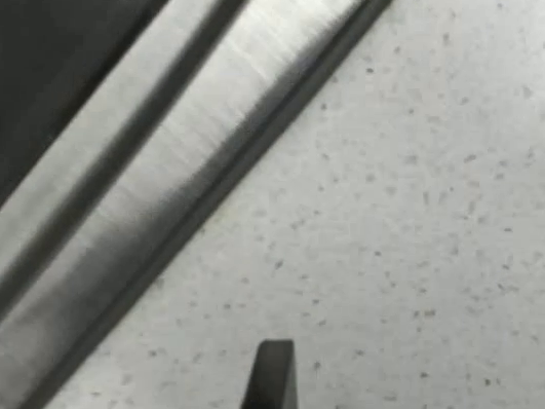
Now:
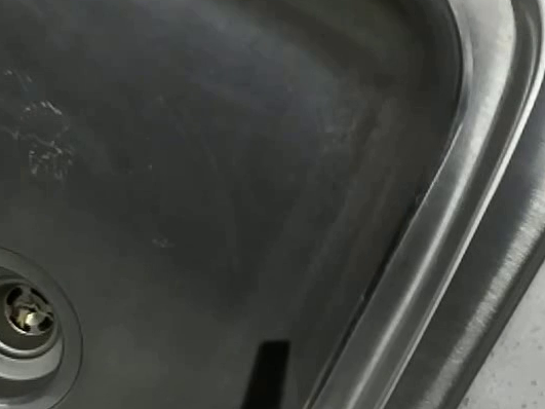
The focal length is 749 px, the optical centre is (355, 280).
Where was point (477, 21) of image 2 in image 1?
out of view
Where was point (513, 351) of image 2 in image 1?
[228, 235]
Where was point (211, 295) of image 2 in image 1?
out of view
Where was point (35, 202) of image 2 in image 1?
out of view
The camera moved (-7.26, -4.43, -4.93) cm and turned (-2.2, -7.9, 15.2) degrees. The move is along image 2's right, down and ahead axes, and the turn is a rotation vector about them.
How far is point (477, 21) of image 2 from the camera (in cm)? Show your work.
Same point in image 1: out of view, so can't triangulate
Estimated depth ≈ 25.8 cm
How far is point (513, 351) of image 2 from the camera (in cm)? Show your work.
Same point in image 1: (228, 235)
Lens distortion: small
Without the rotation = (228, 235) rotated by (2.2, 7.9, -15.2) degrees = (320, 228)
Shift in x = 320 - 513 = -193 px
Pixels from centre = 320 - 355 = -35 px
Depth = (focal length · move right - pixels from centre · move ahead) / shift = (749 · (-7.26) - (-35) · (-4.93)) / (-193) = (-5437.74 - 172.55) / (-193) = -5610.29 / (-193) = 29.1 cm
